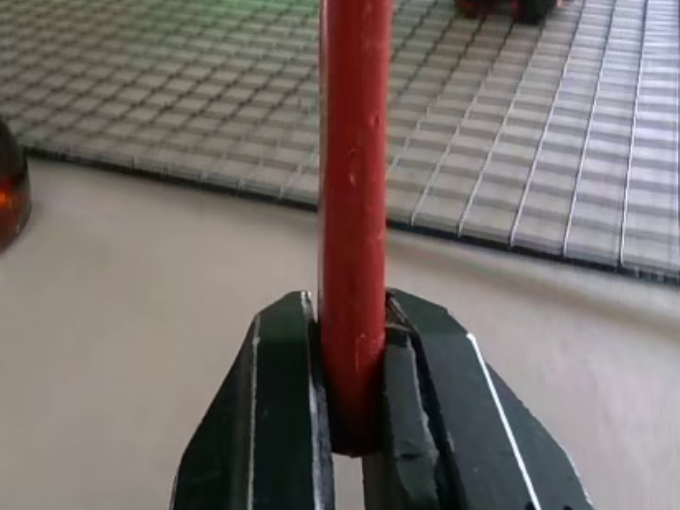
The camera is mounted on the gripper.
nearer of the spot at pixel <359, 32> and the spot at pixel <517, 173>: the spot at pixel <359, 32>
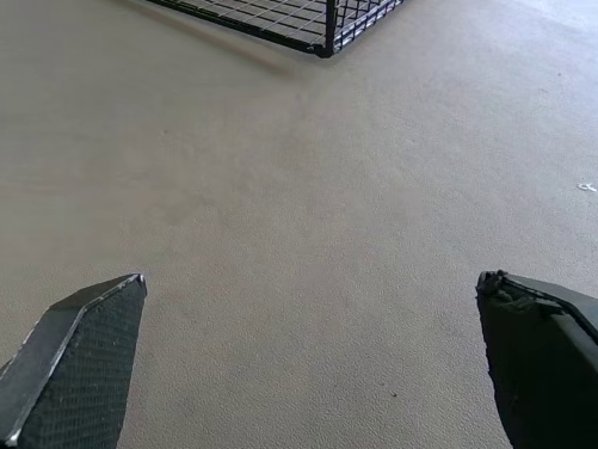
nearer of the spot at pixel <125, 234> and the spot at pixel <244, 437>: the spot at pixel <244, 437>
